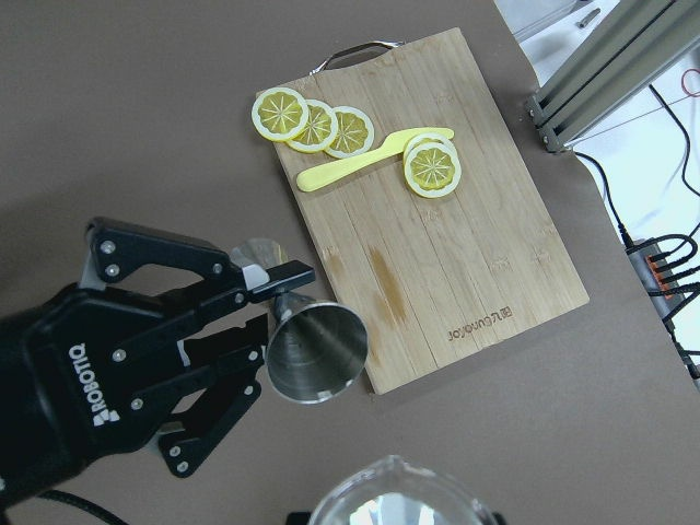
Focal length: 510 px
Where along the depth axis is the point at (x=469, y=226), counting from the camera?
51.5 cm
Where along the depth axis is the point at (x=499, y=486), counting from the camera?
48.8 cm
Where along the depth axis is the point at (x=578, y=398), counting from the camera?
51.1 cm
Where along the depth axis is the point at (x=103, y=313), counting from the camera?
21.1 cm
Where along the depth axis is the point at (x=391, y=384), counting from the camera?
48.0 cm
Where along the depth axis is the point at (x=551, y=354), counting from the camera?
51.6 cm
